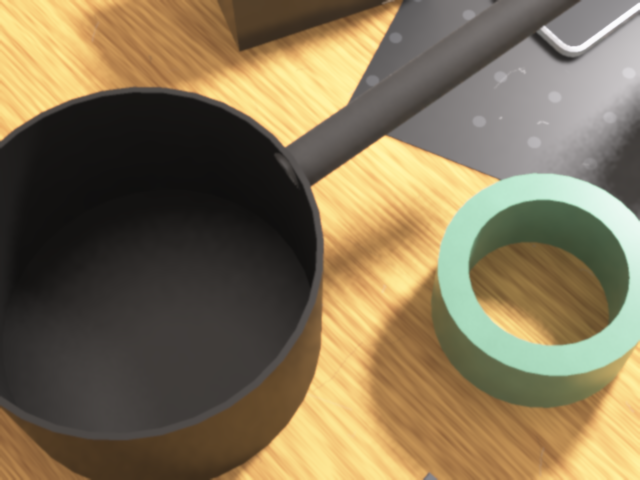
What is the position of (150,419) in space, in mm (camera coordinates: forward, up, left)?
(566, -88, 83)

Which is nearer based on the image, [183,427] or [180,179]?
[183,427]

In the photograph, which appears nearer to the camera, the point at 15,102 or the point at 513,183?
the point at 513,183

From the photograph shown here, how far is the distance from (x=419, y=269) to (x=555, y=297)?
0.233 feet

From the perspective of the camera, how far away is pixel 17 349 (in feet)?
1.914

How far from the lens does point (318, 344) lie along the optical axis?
1.841 ft

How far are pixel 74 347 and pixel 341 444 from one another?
143mm

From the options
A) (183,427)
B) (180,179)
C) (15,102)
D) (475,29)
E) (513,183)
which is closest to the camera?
(183,427)

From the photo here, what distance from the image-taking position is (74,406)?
0.570 m

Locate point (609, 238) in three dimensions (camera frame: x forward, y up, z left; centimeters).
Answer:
(56.3, 0.1, -14.1)

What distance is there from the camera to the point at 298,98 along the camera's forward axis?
2.133ft

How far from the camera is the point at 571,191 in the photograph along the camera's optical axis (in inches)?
22.31

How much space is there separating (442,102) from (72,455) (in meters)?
0.282

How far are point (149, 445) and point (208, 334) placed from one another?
0.112 metres

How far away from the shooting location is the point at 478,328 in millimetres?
536

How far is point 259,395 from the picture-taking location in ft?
1.602

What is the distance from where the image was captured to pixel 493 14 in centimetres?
53.1
